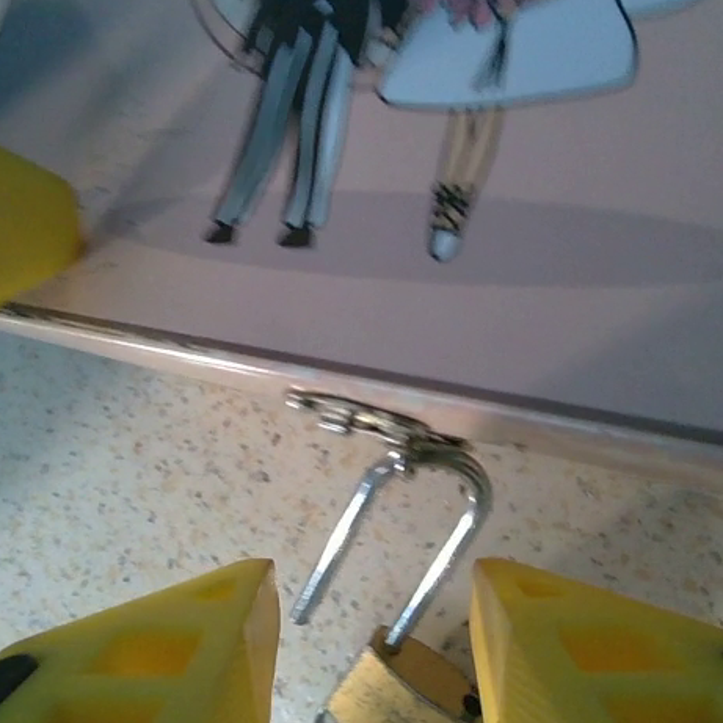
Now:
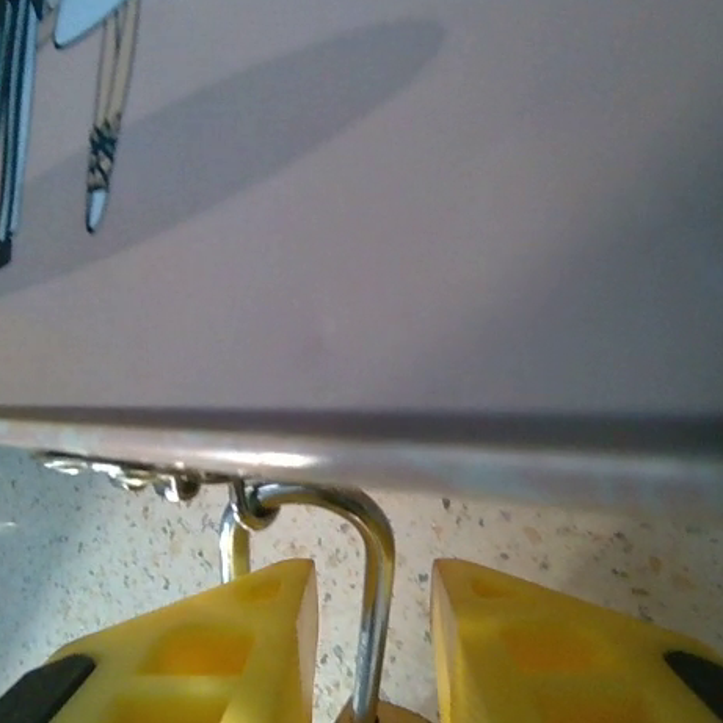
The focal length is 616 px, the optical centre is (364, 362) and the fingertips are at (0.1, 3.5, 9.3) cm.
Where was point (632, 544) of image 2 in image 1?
[610, 543]
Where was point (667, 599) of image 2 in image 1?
[630, 584]
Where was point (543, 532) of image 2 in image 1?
[542, 524]
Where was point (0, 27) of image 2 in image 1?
[288, 45]
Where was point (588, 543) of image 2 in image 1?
[577, 537]
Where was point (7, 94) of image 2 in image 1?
[299, 106]
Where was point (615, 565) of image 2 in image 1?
[594, 556]
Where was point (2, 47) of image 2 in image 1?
[293, 65]
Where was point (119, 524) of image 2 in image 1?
[102, 454]
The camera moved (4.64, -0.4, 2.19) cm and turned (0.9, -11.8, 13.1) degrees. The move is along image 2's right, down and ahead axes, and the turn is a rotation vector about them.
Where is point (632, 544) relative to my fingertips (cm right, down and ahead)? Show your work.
Match in image 1: (610, 543)
Lens distortion: small
Without the rotation = (610, 543) rotated by (-0.9, 11.8, -13.1) degrees = (816, 492)
Disparity in x = 816 - 632 = 184 px
Pixels from centre = 816 - 364 = 452 px
Depth = (focal length * move right - pixels from centre * move ahead) / disparity = (616 * 4.64 - 452 * 2.19) / 184 = (2858.24 - 989.88) / 184 = 1868.36 / 184 = 10.2 cm
Right of the camera = (x - centre x) * depth / focal length = (632 - 364) * 10.2 / 616 = 4.4 cm
Down from the camera = (y - centre y) * depth / focal length = (544 - 362) * 10.2 / 616 = 3.0 cm
Offset = (right, down, depth) - fingertips = (4.4, 3.0, 10.2) - (0.1, 3.5, 9.3) = (4.3, -0.5, 0.9) cm
Between the fingers? maybe
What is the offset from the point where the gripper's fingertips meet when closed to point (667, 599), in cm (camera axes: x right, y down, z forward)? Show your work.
Match in image 1: (630, 584)
Lens distortion: small
Without the rotation = (630, 584) rotated by (-0.9, 11.8, -13.1) degrees = (853, 534)
Disparity in x = 853 - 667 = 186 px
Pixels from centre = 853 - 364 = 489 px
Depth = (focal length * move right - pixels from centre * move ahead) / disparity = (616 * 4.64 - 489 * 2.19) / 186 = (2858.24 - 1070.91) / 186 = 1787.33 / 186 = 9.6 cm
Right of the camera = (x - centre x) * depth / focal length = (667 - 364) * 9.6 / 616 = 4.7 cm
Down from the camera = (y - centre y) * depth / focal length = (599 - 362) * 9.6 / 616 = 3.7 cm
Offset = (right, down, depth) - fingertips = (4.7, 3.7, 9.6) - (0.1, 3.5, 9.3) = (4.6, 0.2, 0.3) cm
Between the fingers? maybe
